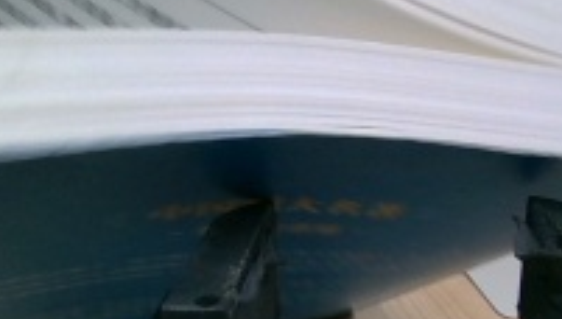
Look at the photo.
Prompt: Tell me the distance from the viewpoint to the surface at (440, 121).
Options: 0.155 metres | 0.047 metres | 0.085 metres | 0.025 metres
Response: 0.085 metres

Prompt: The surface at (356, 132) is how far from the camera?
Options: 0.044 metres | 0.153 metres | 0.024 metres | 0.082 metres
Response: 0.082 metres

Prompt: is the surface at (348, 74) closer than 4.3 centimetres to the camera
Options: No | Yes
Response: No

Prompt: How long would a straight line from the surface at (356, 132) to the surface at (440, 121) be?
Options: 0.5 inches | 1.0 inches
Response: 0.5 inches

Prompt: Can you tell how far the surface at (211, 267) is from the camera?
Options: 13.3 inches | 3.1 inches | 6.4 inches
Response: 3.1 inches

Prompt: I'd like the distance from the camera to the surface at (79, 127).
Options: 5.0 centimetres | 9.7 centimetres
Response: 9.7 centimetres

